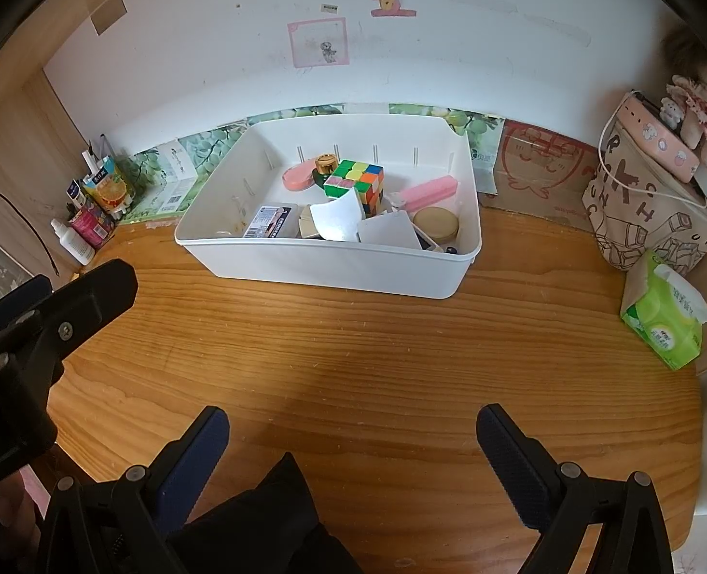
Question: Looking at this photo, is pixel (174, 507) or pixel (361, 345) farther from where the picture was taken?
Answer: Pixel (361, 345).

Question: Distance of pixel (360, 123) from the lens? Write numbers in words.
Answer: Three hundred seventy-nine millimetres.

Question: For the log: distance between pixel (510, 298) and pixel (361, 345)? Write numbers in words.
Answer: One hundred seventy millimetres.

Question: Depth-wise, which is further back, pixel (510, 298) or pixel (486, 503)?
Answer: Pixel (510, 298).

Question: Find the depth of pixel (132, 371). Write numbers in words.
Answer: Three hundred four millimetres.

